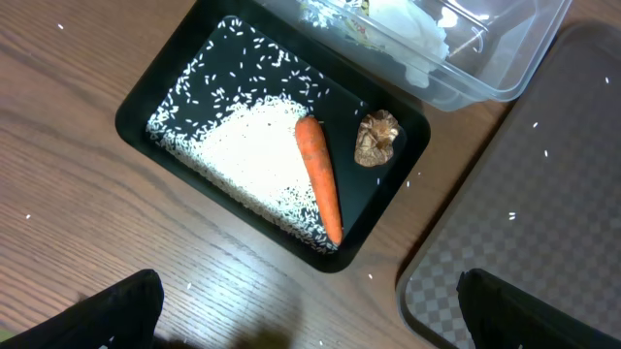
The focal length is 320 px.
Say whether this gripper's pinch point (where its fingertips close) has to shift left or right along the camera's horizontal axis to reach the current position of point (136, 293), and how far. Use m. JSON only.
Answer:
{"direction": "left", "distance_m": 0.045}

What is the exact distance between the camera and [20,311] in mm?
337

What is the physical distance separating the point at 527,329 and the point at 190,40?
1.211 ft

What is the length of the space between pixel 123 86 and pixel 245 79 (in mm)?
136

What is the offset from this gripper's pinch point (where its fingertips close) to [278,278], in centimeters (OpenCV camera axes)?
(-3.6, 8.0, 24.9)

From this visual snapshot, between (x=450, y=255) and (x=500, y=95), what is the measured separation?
178 mm

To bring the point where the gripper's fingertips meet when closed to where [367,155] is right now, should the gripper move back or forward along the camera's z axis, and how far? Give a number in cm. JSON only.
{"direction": "forward", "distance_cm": 23.1}

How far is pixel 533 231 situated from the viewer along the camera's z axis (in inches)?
13.79

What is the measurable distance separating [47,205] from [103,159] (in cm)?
7.8

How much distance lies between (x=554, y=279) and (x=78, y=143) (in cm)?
55.1

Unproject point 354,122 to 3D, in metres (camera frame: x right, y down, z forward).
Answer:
(0.047, -0.058, 0.352)

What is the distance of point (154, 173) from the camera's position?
34.6cm

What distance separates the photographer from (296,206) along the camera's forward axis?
34.3 cm

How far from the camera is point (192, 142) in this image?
0.34 m

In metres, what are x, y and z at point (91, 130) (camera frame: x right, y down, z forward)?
(-0.245, -0.050, 0.346)

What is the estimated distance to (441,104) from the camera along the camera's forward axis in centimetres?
34.1

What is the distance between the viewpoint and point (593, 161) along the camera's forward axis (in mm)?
356

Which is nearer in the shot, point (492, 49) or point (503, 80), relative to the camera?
point (503, 80)

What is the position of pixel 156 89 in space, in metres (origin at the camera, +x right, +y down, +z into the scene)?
(-0.166, -0.091, 0.334)

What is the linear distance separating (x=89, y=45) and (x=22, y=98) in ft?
0.31

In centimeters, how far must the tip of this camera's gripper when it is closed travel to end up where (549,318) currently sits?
5.9

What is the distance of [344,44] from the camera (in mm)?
349

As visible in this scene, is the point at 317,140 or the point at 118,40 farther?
the point at 118,40

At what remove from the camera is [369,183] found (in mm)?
347

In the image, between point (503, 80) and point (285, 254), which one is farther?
point (285, 254)
